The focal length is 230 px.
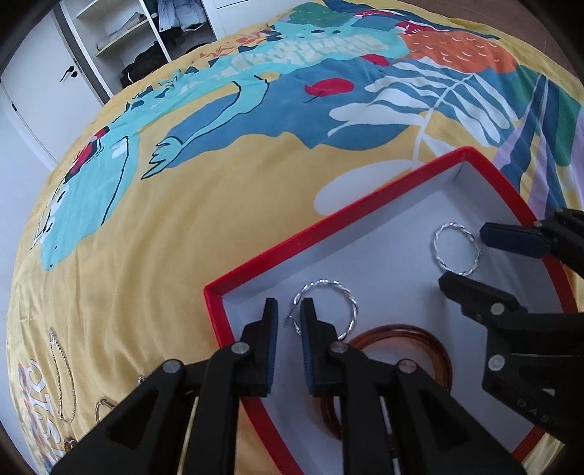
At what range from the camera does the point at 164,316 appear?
0.455 ft

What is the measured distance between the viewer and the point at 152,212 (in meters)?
0.18

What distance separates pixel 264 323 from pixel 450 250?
124 mm

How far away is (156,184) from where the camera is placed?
200 millimetres

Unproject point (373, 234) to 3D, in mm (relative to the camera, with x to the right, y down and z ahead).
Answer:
(53, -7, 134)

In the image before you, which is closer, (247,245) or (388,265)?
(388,265)

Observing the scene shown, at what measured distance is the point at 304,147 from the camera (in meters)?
0.17

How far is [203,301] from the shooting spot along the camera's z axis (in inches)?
5.39

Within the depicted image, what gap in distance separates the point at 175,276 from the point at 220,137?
0.15 m

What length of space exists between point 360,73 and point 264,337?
325mm

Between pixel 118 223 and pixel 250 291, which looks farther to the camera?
pixel 118 223

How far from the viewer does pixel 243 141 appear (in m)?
0.19

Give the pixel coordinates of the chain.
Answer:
[62, 380]

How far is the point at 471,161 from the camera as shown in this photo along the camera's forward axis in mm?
116

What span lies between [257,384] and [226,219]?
0.392 ft

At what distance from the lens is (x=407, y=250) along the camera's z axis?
0.415ft

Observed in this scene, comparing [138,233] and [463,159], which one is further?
[138,233]

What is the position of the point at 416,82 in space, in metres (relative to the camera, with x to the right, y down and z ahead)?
(0.173, -0.223, 0.207)
